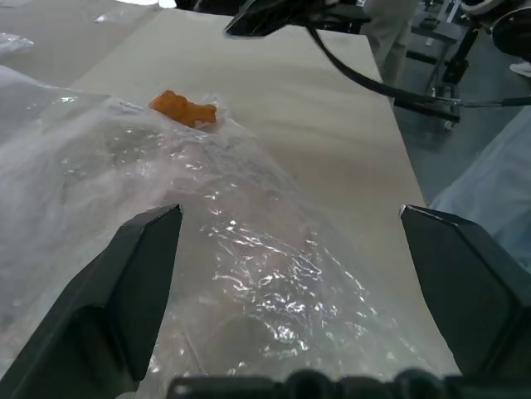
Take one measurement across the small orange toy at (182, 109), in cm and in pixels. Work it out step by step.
Real size ~ 5.4 cm
Edge pixels: (153, 99), (215, 120)
Size in pixels = sqrt((215 - 153)**2 + (120 - 99)**2) = 65 px
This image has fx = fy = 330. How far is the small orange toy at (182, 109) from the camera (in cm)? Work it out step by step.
Distance from the camera = focal length * real size / size in pixels = 330 * 5.4 / 65 = 27.4 cm
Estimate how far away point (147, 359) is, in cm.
7.3
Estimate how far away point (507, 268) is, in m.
0.064
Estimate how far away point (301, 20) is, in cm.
25.2
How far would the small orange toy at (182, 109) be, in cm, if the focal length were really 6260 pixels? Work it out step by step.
Distance from the camera = focal length * real size / size in pixels = 6260 * 5.4 / 65 = 520.1 cm
